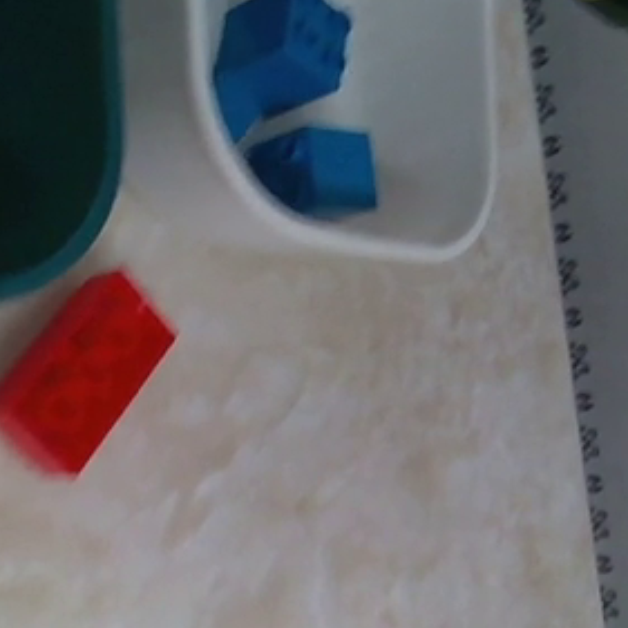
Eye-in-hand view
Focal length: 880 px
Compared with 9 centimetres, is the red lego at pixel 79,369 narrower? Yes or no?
Yes.
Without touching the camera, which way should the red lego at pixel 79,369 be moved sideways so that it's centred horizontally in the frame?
right
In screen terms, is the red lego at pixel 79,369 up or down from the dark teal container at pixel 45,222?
down
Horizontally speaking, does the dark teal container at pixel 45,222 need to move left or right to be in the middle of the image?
right
